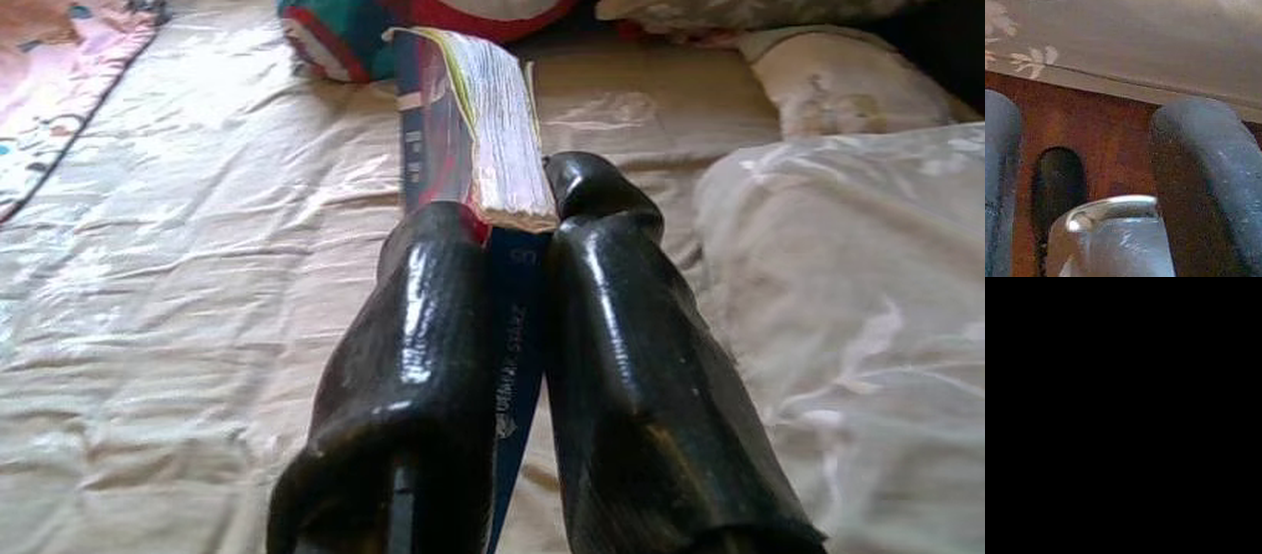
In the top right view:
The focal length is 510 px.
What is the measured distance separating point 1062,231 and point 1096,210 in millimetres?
33

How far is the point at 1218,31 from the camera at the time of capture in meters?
0.294

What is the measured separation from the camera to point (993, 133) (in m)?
0.080

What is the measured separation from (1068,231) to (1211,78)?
148mm

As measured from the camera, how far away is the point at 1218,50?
31.2 cm

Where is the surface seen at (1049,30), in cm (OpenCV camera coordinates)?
(-5.2, -7.4, 33.5)

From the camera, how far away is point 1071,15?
304mm

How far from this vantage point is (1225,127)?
87mm

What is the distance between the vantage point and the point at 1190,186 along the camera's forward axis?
0.275 ft

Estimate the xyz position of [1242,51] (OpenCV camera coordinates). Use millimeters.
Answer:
(71, -53, 309)

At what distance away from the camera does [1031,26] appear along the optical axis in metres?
0.334

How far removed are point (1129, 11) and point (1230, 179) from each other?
0.229m

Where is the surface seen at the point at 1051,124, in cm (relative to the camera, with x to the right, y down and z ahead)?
(-9.7, -1.8, 65.3)

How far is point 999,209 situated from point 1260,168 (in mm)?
38

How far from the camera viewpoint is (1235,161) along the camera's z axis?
0.253 feet

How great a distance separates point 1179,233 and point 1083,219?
10.86 inches

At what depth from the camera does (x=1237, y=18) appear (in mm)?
281
